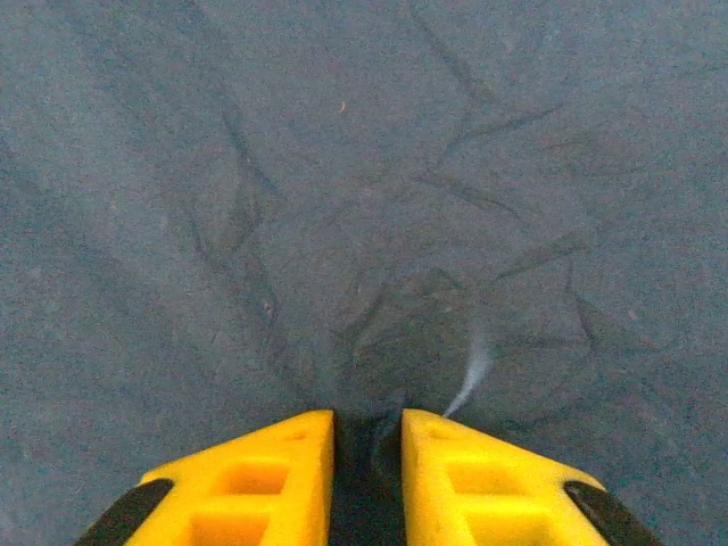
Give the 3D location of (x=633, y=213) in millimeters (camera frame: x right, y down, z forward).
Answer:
(55, -12, 89)

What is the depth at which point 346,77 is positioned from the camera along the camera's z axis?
92 mm

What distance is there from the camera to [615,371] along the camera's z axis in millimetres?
86

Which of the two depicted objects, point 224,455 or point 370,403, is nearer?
point 224,455

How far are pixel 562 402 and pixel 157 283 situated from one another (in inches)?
3.27

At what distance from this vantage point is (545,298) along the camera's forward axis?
8.7 centimetres

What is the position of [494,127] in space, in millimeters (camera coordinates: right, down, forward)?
(27, -29, 90)

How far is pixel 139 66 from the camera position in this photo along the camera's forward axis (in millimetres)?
95

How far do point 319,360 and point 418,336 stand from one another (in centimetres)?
2.1

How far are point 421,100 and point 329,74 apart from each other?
20 mm

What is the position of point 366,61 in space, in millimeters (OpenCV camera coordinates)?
(1, -44, 92)

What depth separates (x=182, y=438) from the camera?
87mm

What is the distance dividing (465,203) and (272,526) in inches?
2.55

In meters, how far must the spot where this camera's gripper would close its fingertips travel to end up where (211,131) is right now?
0.072

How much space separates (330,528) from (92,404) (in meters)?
0.053

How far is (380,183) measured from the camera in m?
0.091

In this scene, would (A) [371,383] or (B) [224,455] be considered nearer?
(B) [224,455]

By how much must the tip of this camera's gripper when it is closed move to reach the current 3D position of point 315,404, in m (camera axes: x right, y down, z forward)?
(-0.011, -0.007, -0.002)

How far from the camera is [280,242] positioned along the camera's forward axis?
0.299 feet

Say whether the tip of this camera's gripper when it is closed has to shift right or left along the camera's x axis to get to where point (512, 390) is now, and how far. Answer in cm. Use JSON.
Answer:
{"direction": "right", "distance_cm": 2.8}

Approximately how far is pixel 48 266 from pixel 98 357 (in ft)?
0.068

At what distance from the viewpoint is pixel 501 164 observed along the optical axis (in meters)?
0.089

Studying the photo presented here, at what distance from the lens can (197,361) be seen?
88mm
